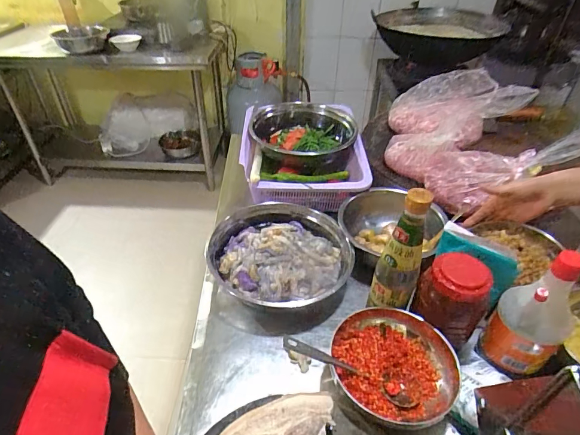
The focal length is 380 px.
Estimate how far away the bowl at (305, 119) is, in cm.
97.2
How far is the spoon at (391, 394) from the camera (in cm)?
51.7
